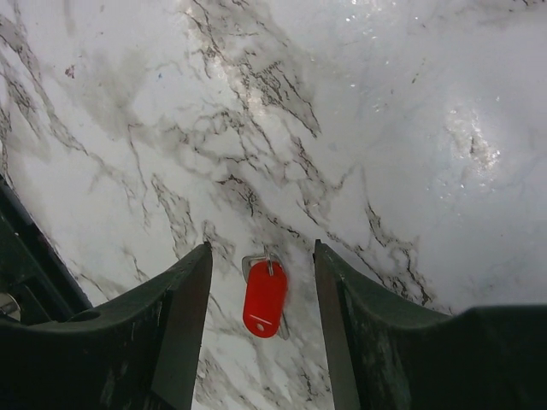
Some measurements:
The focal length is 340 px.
Estimate the camera's range to the red key at x=267, y=289. Give it in mm. Answer: 179
how wide the red key at x=267, y=289 is in mm? Answer: 21
